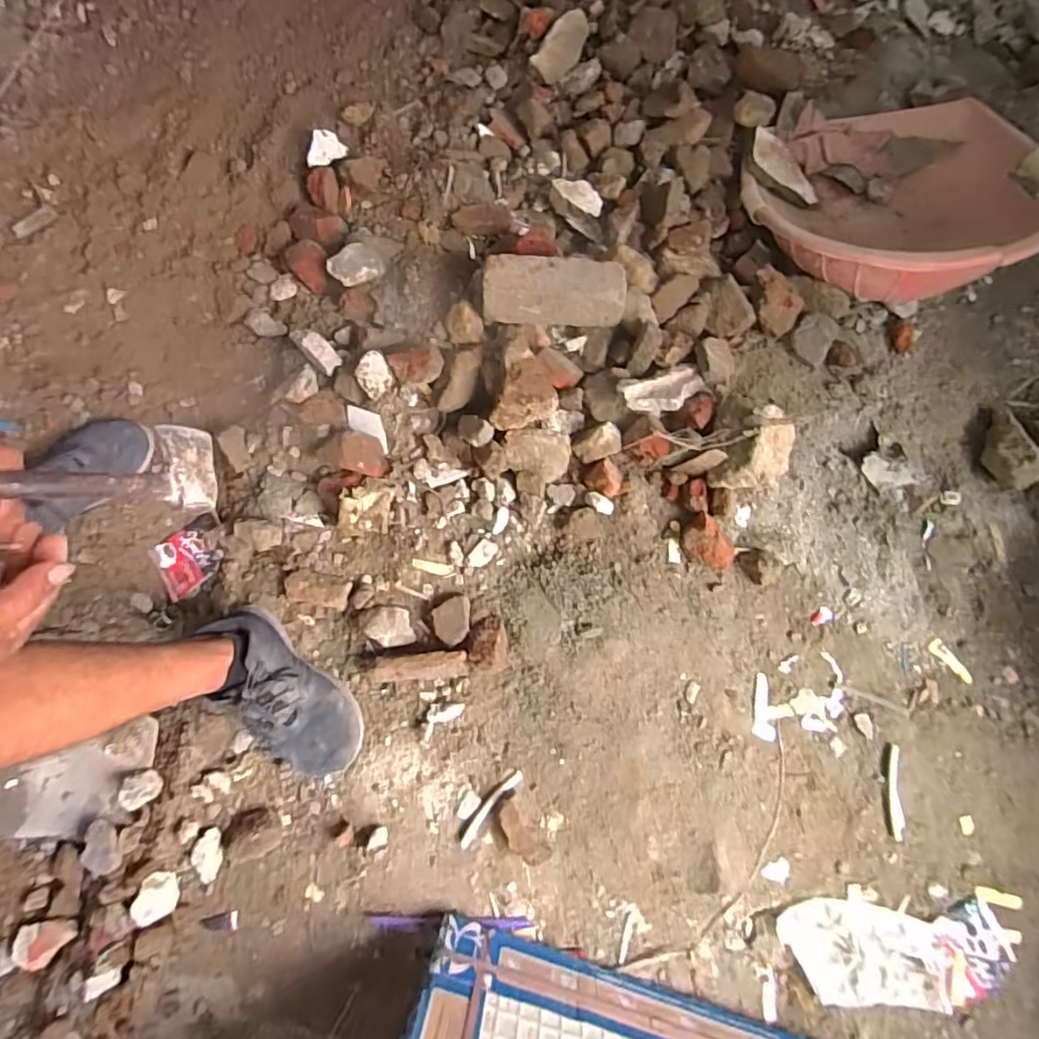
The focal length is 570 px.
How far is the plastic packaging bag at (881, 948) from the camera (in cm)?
71.3
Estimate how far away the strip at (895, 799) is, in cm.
75.4
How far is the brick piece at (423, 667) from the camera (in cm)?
75.7
